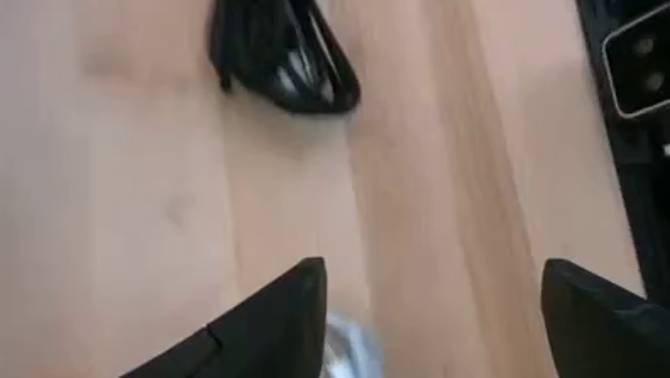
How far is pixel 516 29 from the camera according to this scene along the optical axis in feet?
0.850

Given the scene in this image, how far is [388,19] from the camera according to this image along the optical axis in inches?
9.22

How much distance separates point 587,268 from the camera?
24.0 cm

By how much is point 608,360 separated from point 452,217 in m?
0.145

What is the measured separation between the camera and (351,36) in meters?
0.226

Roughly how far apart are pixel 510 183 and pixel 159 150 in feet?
0.471

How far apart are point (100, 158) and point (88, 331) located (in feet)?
0.176

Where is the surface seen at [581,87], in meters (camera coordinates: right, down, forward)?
(0.124, -0.051, 0.265)

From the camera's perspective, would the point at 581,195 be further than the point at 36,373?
Yes

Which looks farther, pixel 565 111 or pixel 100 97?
pixel 565 111

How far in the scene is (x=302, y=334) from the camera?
0.085 meters

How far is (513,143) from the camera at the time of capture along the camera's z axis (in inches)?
9.53

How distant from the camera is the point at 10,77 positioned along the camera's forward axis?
180mm

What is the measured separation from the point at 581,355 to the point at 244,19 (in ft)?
0.535

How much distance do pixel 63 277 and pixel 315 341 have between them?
109 mm

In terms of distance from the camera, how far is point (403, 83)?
0.752 ft

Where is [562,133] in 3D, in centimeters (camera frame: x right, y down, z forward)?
(11.0, -2.7, 25.4)

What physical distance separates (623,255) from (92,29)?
0.794 feet

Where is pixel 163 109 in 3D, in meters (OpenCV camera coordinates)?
(-0.058, -0.027, 0.194)

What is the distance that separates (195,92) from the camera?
0.199 m
